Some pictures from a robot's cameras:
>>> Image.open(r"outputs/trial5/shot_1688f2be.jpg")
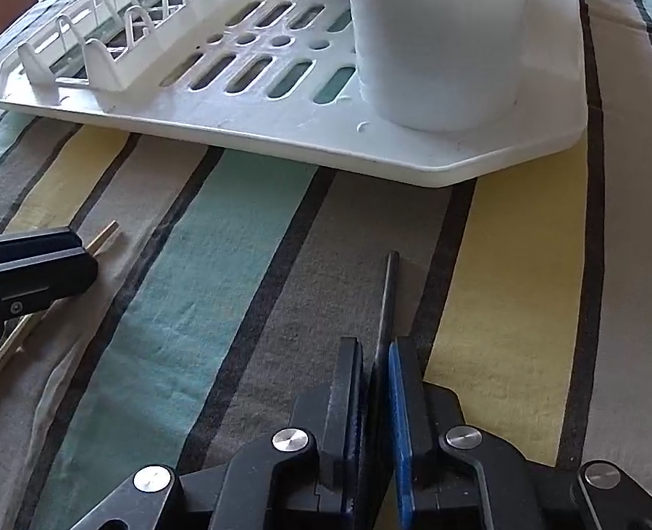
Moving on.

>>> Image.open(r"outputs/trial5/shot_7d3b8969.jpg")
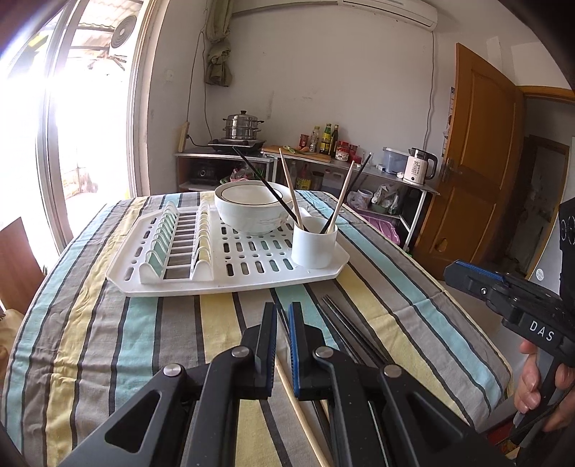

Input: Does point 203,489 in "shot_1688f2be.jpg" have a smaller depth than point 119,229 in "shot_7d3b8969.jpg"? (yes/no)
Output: yes
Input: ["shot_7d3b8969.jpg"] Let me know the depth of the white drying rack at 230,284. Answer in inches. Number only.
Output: 11.6
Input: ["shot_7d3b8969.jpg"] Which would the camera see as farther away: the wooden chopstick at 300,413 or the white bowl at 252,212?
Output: white bowl
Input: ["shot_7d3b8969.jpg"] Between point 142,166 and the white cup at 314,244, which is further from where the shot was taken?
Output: point 142,166
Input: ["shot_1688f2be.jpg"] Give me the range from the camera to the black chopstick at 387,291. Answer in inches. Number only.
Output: 5.5
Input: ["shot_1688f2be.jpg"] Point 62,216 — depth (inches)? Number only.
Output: 7.2
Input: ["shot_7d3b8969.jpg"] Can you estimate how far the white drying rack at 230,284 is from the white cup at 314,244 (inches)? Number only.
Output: 5.2
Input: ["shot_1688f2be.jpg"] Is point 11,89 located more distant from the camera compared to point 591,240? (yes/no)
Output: yes
